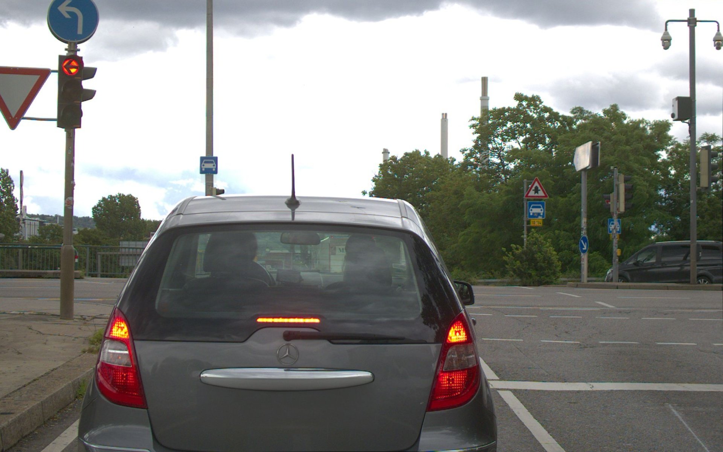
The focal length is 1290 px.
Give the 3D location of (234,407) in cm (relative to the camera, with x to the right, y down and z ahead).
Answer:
(-49, 72, 505)

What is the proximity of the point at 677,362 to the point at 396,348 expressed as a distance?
9.27 m

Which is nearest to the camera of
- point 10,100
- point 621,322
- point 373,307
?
point 373,307

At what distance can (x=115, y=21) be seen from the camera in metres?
15.4

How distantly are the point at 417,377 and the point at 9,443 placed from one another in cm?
340

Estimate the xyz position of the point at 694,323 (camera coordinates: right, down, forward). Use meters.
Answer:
(4.94, 1.49, 18.98)

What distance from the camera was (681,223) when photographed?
53.5 m

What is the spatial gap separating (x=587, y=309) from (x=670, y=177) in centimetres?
3527

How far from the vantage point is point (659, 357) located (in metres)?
14.2

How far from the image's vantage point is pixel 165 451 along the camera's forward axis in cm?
505

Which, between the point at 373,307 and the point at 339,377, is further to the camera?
the point at 373,307

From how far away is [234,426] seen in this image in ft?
17.0

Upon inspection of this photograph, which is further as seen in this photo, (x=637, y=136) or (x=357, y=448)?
(x=637, y=136)

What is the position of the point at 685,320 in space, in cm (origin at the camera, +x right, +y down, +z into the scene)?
(495, 149, 1955)

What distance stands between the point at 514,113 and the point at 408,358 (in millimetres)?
70252

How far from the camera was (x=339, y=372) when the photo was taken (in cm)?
508

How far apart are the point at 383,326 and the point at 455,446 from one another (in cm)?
64

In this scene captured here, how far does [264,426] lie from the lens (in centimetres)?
504

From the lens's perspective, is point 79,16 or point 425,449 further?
point 79,16

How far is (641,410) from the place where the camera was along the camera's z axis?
33.2 feet

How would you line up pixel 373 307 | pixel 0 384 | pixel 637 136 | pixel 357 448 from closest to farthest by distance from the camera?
pixel 357 448 → pixel 373 307 → pixel 0 384 → pixel 637 136

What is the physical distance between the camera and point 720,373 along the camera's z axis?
12.6 m

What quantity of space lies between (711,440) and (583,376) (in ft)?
11.5
